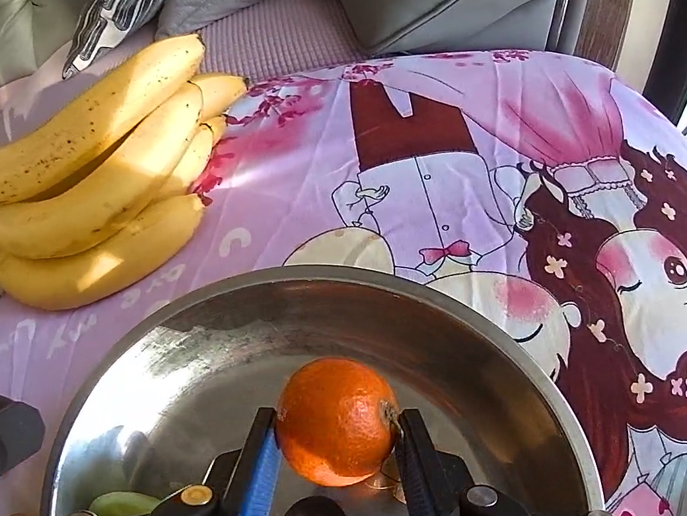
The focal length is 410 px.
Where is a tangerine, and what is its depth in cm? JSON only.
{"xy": [335, 420], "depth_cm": 10.3}
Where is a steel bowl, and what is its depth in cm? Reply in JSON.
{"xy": [178, 393], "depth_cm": 18.2}
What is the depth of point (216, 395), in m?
0.18
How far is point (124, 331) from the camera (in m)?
0.21
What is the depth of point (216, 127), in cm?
26.6
